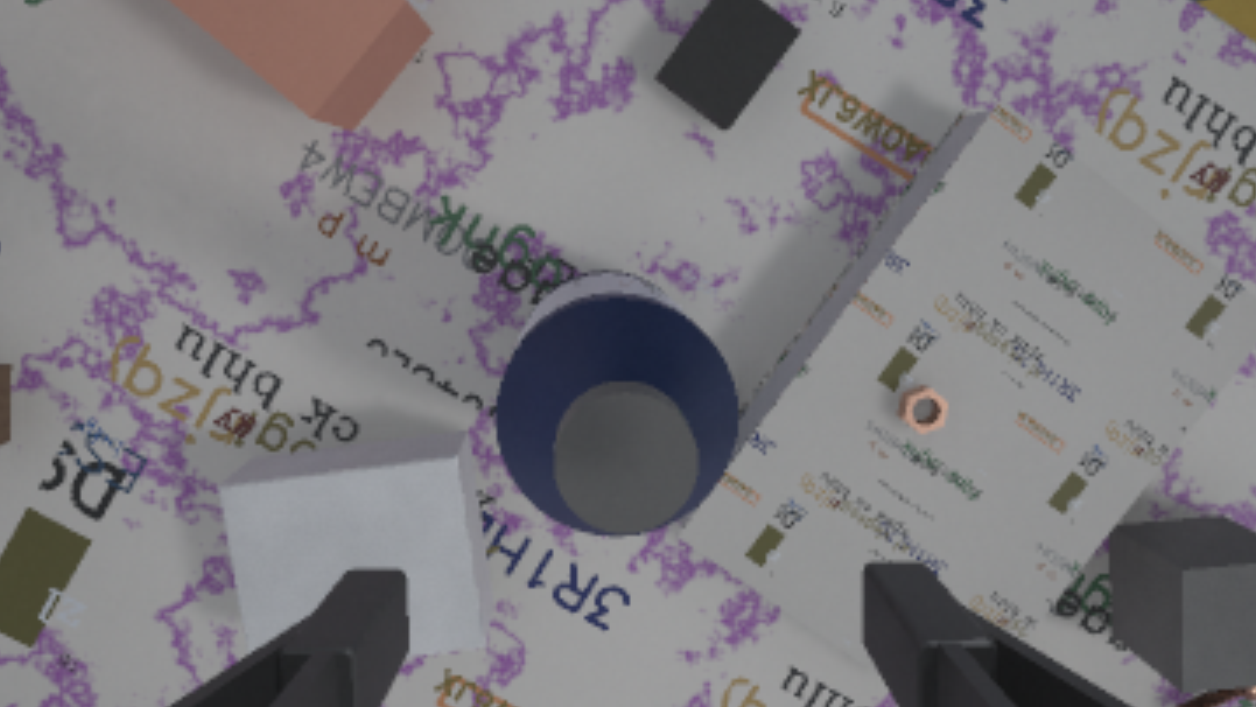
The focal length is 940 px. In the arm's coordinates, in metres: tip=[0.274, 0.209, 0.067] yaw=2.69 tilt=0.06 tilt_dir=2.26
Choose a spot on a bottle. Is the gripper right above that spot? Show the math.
Bottle: at (621, 425)
Spot straight below the gripper: (620, 511)
Gap right in the image ≈ 0.000 m
Gap up in the image ≈ 0.018 m
Image right, in the arm's axes = (cos(yaw), sin(yaw)) = (cos(2.69), sin(2.69)) = (-0.900, 0.436)
Image up, in the arm's axes = (-sin(yaw), cos(yaw)) = (-0.436, -0.900)
Move = gap right × image right + gap up × image up = 0.000 × (-0.900, 0.436) + 0.018 × (-0.436, -0.900) = (-0.008, -0.016) m
Goal = tip + move = (0.274, 0.209) + (-0.008, -0.016) = (0.266, 0.193) m
Length of the move = √((-0.008)² + (-0.016)²) = 0.018 m
Lined up (within 0.02 m)? 0.018 < 0.02, so yes
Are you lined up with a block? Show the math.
Block: at (729, 54)
Spot straight below the gripper: (620, 511)
Gap right in the image ≈ 0.042 m
Gap up in the image ≈ 0.109 m
Image right, in the arm's axes = (cos(yaw), sin(yaw)) = (cos(2.69), sin(2.69)) = (-0.900, 0.436)
Image up, in the arm's axes = (-sin(yaw), cos(yaw)) = (-0.436, -0.900)
Move = gap right × image right + gap up × image up = 0.042 × (-0.900, 0.436) + 0.109 × (-0.436, -0.900) = (-0.085, -0.080) m
Goal = tip + move = (0.274, 0.209) + (-0.085, -0.080) = (0.189, 0.129) m
Length of the move = √((-0.085)² + (-0.080)²) = 0.117 m
Lined up (within 0.02 m)? 0.117 ≥ 0.02, so no
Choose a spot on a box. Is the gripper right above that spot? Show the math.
Box: at (362, 523)
Spot straight below the gripper: (620, 511)
Gap right in the image ≈ -0.078 m
Gap up in the image ≈ -0.034 m
Image right, in the arm's axes = (cos(yaw), sin(yaw)) = (cos(2.69), sin(2.69)) = (-0.900, 0.436)
Image up, in the arm's axes = (-sin(yaw), cos(yaw)) = (-0.436, -0.900)
Move = gap right × image right + gap up × image up = -0.078 × (-0.900, 0.436) + (-0.034) × (-0.436, -0.900) = (0.085, -0.003) m
Goal = tip + move = (0.274, 0.209) + (0.085, -0.003) = (0.359, 0.206) m
Length of the move = √(0.085² + (-0.003)²) = 0.085 m
Lined up (within 0.02 m)? 0.085 ≥ 0.02, so no
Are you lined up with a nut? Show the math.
Nut: at (935, 407)
Spot straight below the gripper: (620, 511)
Gap right in the image ≈ 0.104 m
Gap up in the image ≈ -0.004 m
Image right, in the arm's axes = (cos(yaw), sin(yaw)) = (cos(2.69), sin(2.69)) = (-0.900, 0.436)
Image up, in the arm's axes = (-sin(yaw), cos(yaw)) = (-0.436, -0.900)
Move = gap right × image right + gap up × image up = 0.104 × (-0.900, 0.436) + (-0.004) × (-0.436, -0.900) = (-0.092, 0.049) m
Goal = tip + move = (0.274, 0.209) + (-0.092, 0.049) = (0.182, 0.258) m
Length of the move = √((-0.092)² + 0.049²) = 0.104 m
Lined up (within 0.02 m)? 0.104 ≥ 0.02, so no
